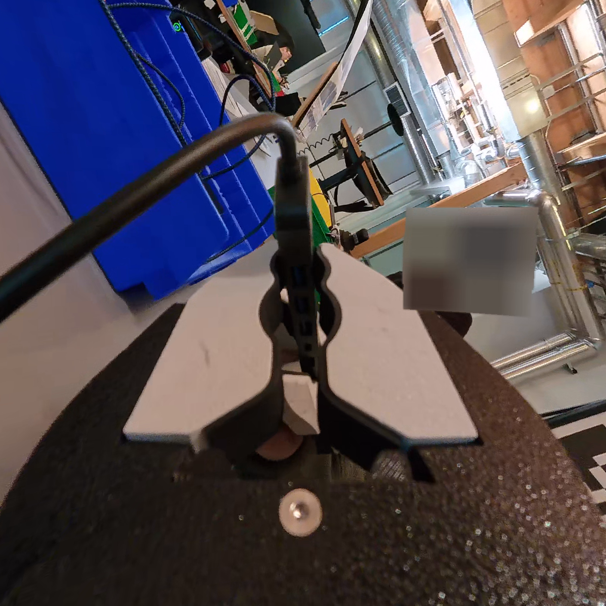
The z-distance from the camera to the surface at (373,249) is 3.984 m.
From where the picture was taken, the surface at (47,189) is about 0.235 m away.
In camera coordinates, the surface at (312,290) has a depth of 0.121 m.
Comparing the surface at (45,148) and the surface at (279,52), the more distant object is the surface at (279,52).
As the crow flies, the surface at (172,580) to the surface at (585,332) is 4.503 m.
